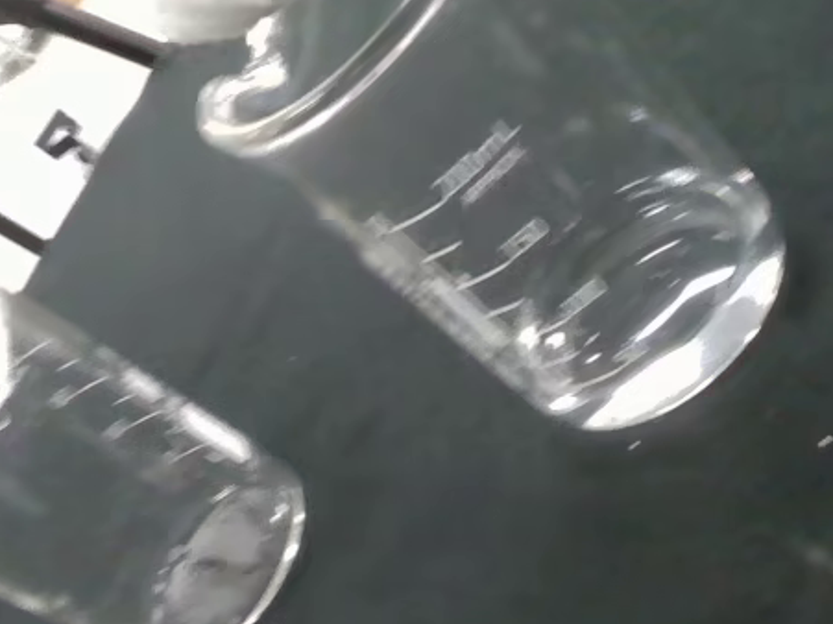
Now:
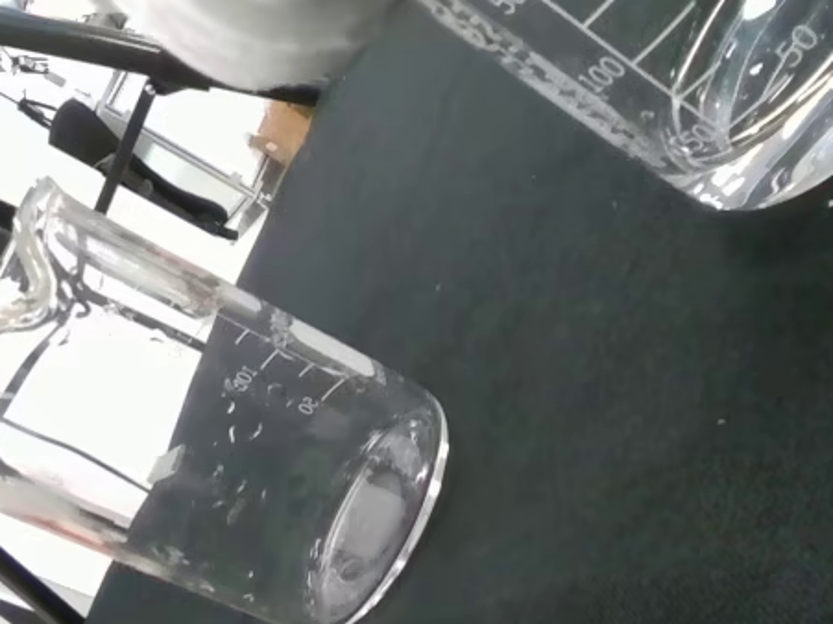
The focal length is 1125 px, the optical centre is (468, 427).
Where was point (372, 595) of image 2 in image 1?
out of view
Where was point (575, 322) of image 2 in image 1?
[426, 452]
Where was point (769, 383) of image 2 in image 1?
[576, 570]
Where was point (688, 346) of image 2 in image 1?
[519, 515]
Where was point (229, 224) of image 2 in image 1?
out of view
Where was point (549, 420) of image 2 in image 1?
[399, 532]
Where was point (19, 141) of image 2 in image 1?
out of view
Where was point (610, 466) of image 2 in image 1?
[449, 592]
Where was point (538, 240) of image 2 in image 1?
[396, 358]
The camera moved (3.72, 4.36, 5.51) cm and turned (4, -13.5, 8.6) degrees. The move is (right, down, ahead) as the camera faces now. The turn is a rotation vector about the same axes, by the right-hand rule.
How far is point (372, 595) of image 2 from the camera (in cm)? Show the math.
Same point in image 1: out of view, so can't triangulate
Depth ≈ 23.9 cm
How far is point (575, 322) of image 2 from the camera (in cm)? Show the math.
Same point in image 1: (426, 452)
Lens distortion: small
With the camera's turn undone = (426, 452) rotated by (-4, 13.5, -8.6) degrees = (704, 518)
Parallax in y = 518 - 322 = 196 px
Pixels from centre = 518 - 427 = 91 px
Depth = (focal length × move down - pixels from centre × move ahead) / parallax = (1125 × 4.36 - 91 × 5.51) / 196 = (4905 - 501.41) / 196 = 4403.59 / 196 = 22.5 cm
